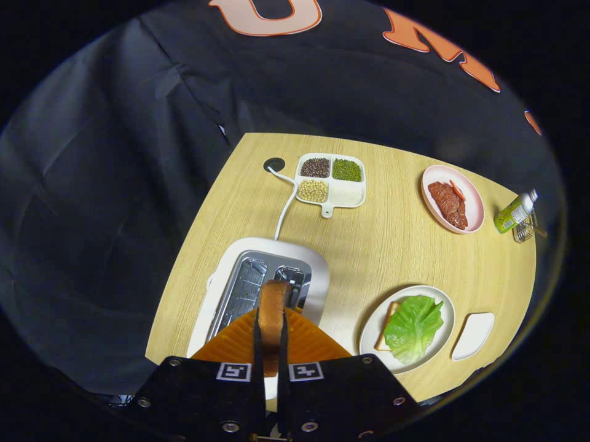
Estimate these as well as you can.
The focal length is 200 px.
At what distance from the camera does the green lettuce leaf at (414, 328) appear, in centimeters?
about 25.6 centimeters
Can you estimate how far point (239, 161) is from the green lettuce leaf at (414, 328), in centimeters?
about 64.1 centimeters
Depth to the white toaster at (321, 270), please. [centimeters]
about 20.0 centimeters
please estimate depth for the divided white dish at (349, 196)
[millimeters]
about 424 millimeters
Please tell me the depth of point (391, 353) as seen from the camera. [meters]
about 0.254 meters
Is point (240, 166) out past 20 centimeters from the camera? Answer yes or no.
yes
